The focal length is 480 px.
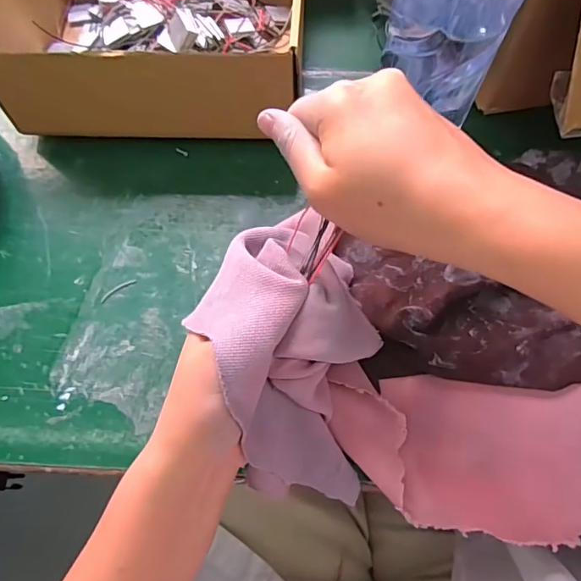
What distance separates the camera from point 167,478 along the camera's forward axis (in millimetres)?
222

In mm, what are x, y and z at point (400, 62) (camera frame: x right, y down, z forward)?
(60, -125, 269)

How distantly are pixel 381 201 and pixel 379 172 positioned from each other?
1.1cm

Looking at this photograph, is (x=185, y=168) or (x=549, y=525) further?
(x=185, y=168)

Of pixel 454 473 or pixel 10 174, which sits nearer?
pixel 454 473

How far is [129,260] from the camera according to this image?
33.5cm

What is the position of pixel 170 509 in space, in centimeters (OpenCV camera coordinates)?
(-5.8, 10.7, 22.8)

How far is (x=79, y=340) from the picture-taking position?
0.316 meters

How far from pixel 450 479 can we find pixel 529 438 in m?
0.053

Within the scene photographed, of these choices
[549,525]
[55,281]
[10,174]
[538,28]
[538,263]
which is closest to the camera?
[538,263]

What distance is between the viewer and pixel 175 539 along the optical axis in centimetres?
23.6

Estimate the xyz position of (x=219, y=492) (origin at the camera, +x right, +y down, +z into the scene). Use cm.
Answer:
(-3.7, 10.5, 24.4)

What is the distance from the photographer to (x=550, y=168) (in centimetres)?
34.4

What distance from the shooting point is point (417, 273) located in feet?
1.040

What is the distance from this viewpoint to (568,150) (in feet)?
1.131

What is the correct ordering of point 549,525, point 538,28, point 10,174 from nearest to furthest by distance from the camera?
point 549,525
point 538,28
point 10,174

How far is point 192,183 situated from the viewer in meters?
0.352

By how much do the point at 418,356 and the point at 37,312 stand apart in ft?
0.829

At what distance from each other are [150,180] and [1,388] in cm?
17.2

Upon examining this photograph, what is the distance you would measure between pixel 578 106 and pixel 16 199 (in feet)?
1.221

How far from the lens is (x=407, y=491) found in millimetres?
274

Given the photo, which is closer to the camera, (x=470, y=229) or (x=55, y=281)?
(x=470, y=229)

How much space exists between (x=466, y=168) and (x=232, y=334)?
11.9 cm
